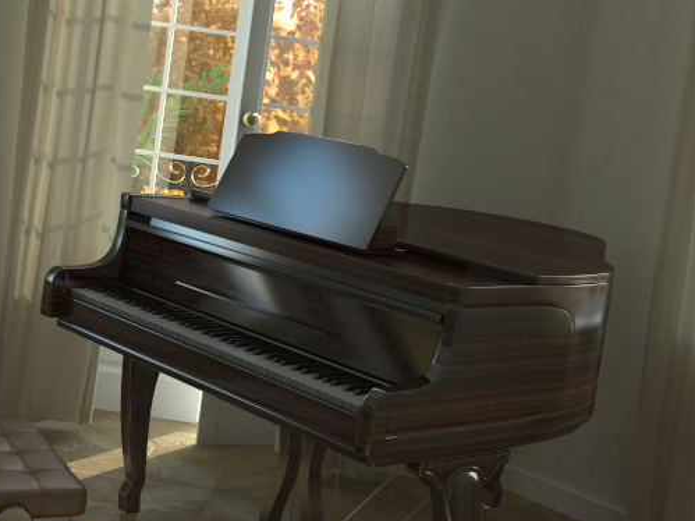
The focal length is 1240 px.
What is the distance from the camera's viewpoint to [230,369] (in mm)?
3287

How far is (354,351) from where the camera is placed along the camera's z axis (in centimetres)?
324

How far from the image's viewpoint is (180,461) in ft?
16.7

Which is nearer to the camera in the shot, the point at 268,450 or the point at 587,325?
the point at 587,325

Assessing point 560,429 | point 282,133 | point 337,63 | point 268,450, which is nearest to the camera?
point 560,429

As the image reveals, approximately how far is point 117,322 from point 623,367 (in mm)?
2196

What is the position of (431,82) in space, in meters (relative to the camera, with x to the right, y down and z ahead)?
(0.35, -0.74, 5.13)

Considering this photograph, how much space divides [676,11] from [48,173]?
8.48 ft

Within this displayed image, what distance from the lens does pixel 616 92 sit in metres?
4.97

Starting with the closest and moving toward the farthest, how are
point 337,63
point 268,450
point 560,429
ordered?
point 560,429, point 337,63, point 268,450

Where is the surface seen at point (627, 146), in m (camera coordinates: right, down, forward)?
(1.12, -0.45, 4.93)

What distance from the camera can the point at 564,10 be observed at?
16.7ft

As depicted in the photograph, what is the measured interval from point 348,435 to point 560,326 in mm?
676

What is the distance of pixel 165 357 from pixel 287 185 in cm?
61

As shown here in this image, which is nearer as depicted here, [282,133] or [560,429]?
[560,429]

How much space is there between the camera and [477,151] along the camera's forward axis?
5.17 metres

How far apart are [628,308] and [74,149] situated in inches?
91.7

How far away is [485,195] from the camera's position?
519 centimetres

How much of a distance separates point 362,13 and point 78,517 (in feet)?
7.23

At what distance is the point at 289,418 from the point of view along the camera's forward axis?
312 centimetres

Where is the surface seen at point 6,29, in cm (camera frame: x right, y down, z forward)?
(-145, -98, 515)

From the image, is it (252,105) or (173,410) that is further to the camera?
(173,410)

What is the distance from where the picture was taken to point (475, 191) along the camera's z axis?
5191 millimetres
